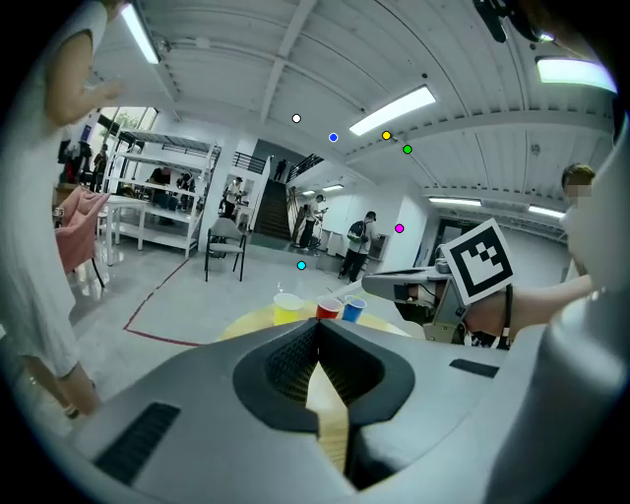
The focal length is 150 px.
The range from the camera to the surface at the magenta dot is 3.40 m.
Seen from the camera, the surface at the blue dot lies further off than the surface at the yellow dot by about 0.58 m.
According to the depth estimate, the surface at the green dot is 2.18 m from the camera.
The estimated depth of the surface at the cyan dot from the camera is 3.68 m.
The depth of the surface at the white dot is 2.32 m.
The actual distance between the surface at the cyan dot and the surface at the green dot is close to 3.38 m.
